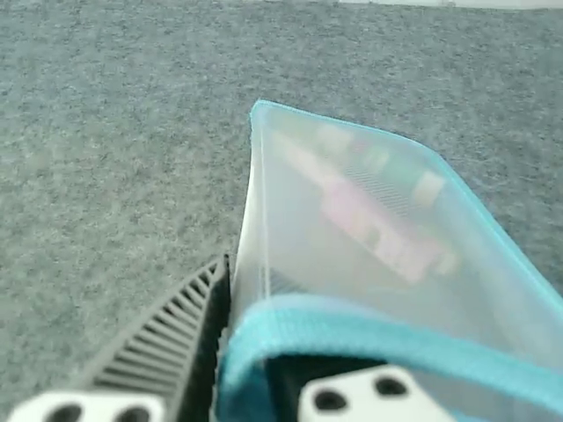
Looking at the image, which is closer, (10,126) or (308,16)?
(10,126)

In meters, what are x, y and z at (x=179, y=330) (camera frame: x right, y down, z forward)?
(-0.024, 0.028, 0.096)

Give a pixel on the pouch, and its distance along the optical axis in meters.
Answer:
(369, 289), 0.177 meters

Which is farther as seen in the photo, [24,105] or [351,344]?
[24,105]

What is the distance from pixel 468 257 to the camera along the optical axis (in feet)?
0.649

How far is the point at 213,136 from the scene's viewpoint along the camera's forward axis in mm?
256

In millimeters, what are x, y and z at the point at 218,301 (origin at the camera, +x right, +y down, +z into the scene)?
(-18, 25, 114)

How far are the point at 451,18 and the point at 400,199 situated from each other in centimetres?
22.3

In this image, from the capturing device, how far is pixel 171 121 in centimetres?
26.2

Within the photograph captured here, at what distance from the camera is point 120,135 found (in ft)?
0.828

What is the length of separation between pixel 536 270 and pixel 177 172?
0.200m

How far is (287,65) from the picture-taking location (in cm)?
30.1

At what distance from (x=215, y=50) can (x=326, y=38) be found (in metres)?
0.090

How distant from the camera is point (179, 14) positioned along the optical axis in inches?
12.94

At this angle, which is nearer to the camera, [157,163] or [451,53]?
[157,163]

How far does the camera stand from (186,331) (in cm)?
9.6

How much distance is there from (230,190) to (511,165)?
0.178 m

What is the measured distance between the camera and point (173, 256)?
208 mm
